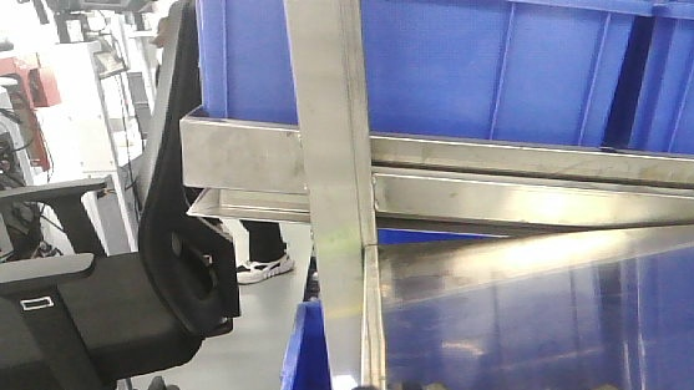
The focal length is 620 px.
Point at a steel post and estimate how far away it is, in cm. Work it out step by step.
Position in the image: (330, 123)
Opposite edges: (310, 205), (373, 199)
Apparent span = √((373 − 310)² + (205 − 199)²) = 63 px
Real span ≈ 6.1 cm
Depth = focal length × real span ÷ apparent span = 620 × 6.1 ÷ 63 = 60.0 cm
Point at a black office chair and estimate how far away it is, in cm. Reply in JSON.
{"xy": [112, 299], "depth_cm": 118.0}
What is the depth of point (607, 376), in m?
0.388
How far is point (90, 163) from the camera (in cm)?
201.3
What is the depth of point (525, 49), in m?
0.644
